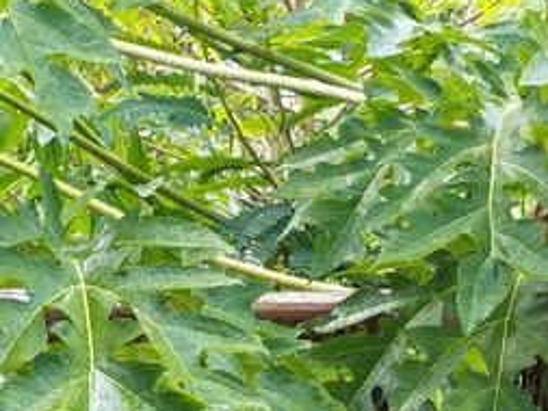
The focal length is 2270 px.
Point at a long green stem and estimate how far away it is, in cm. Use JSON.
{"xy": [239, 72], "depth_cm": 253.0}
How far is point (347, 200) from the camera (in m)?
2.280
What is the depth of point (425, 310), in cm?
224.7
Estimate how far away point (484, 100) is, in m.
2.192
